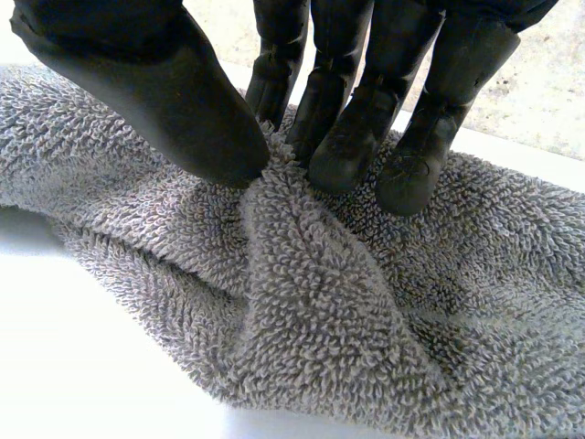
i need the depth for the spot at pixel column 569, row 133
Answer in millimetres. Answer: 506
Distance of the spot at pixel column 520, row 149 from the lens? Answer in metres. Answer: 0.518
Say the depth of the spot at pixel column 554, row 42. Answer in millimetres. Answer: 481
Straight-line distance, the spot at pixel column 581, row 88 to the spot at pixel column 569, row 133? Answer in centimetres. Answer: 6.0
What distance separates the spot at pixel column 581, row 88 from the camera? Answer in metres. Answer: 0.483
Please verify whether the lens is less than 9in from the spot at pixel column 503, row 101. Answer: No.
